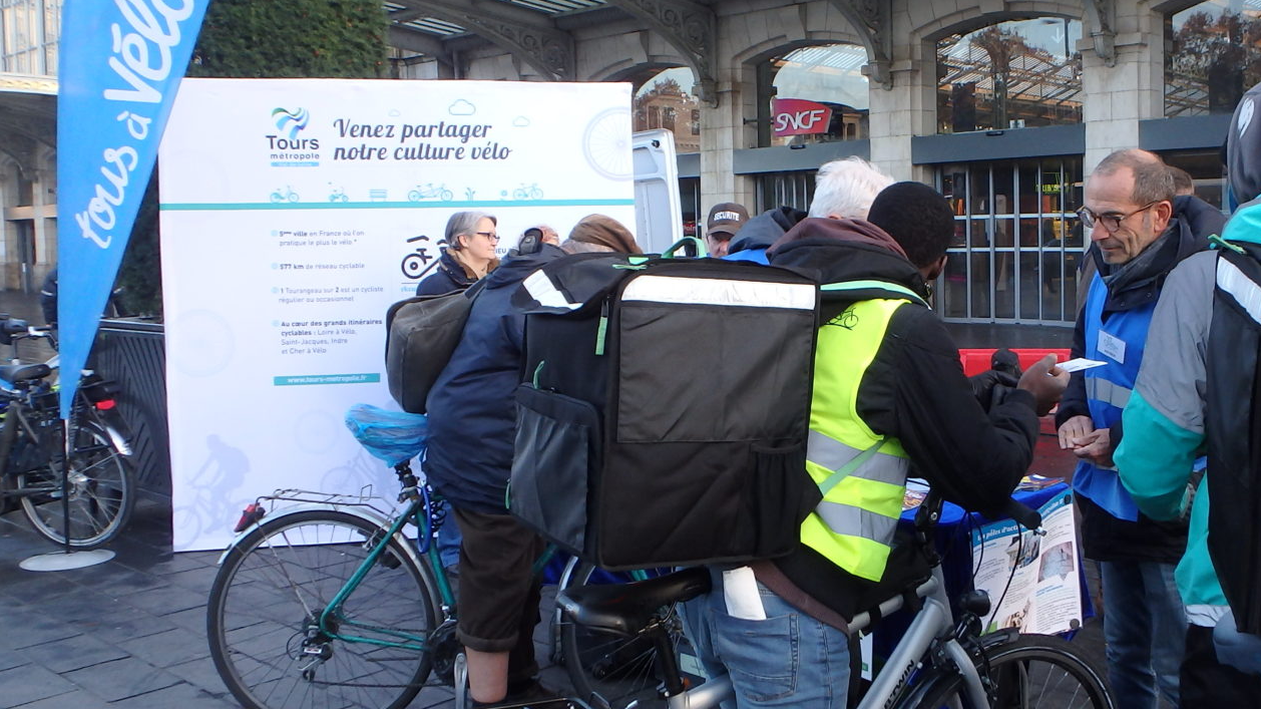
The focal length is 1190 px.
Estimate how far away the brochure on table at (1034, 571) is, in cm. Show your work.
Opposite edges: (1062, 490), (1062, 633)
Actual size: about 39.4 cm
Apparent size = 633 - 490 = 143 px
Distance = focal length * actual size / apparent size = 1190 * 39.4 / 143 = 327.9 cm
